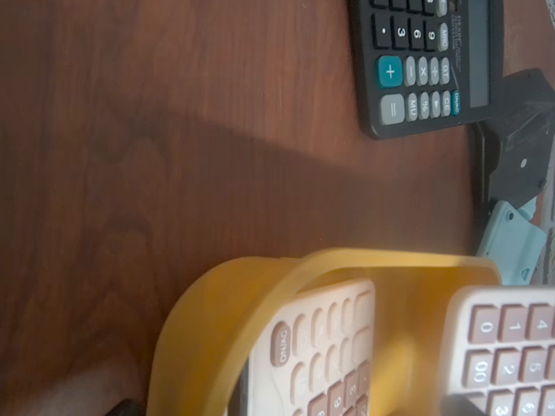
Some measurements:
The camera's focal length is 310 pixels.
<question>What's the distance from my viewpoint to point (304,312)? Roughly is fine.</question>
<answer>Maybe 12 cm.</answer>
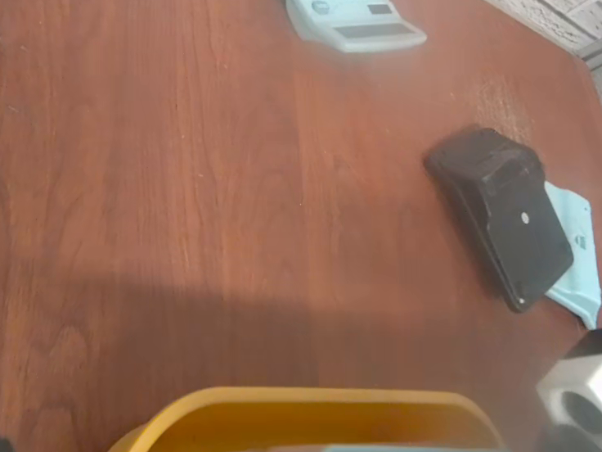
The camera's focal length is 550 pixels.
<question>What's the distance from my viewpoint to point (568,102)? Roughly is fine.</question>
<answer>Maybe 74 cm.</answer>
